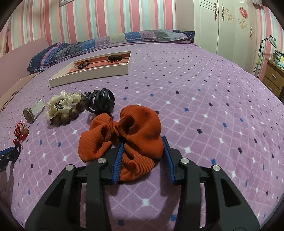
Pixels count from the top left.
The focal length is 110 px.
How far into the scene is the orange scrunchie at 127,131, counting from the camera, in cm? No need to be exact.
Somewhere near 9 cm.
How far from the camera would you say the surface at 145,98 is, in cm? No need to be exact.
About 21 cm.
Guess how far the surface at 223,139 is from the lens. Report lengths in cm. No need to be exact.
Roughly 12 cm from the viewpoint.
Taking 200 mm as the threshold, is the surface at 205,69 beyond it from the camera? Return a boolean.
true
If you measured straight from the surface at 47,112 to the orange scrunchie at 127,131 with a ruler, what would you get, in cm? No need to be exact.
I'd say 18 cm.
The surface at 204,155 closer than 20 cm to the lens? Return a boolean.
true
